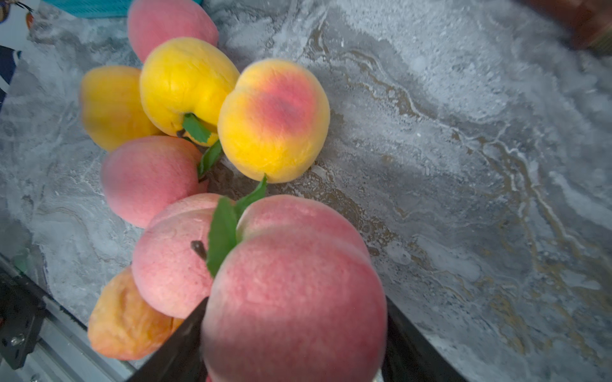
Do you know how wide the yellow peach at (273,125) is?
A: 17 mm B: 41 mm C: 65 mm D: 26 mm
C

please estimate depth for the green leaf at (211,155)
A: 111 mm B: 185 mm
B

